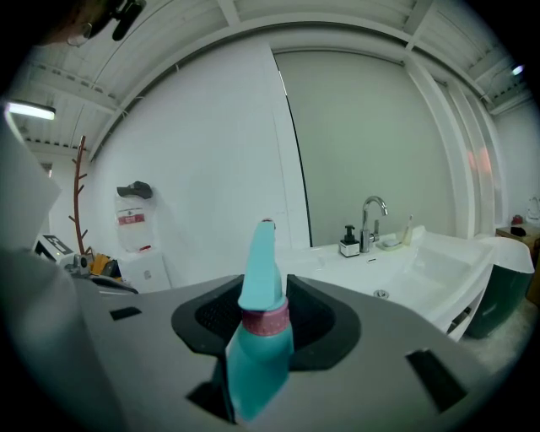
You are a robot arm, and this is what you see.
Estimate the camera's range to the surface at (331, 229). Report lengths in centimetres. 72.0 cm
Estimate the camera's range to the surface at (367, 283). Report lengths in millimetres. 448 mm
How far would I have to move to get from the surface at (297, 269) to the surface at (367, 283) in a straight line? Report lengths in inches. 13.2 in
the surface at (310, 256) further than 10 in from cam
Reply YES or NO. YES
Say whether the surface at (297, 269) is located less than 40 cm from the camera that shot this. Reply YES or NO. NO
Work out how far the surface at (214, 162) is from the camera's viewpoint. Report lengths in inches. 27.2 in
